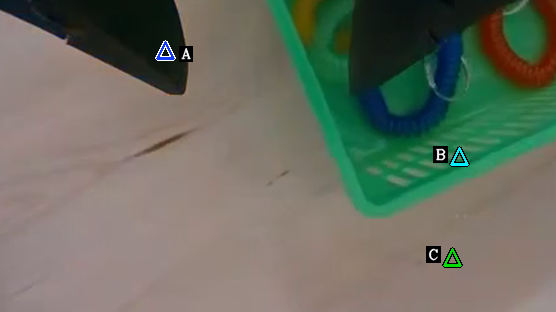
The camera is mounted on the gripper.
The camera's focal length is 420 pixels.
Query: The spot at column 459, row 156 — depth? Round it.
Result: Its depth is about 16 cm.
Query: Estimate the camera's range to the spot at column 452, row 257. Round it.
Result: It's about 18 cm away.
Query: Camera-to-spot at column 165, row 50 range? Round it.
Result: Estimated at 9 cm.
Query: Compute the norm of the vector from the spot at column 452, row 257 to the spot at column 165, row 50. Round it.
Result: approx 15 cm
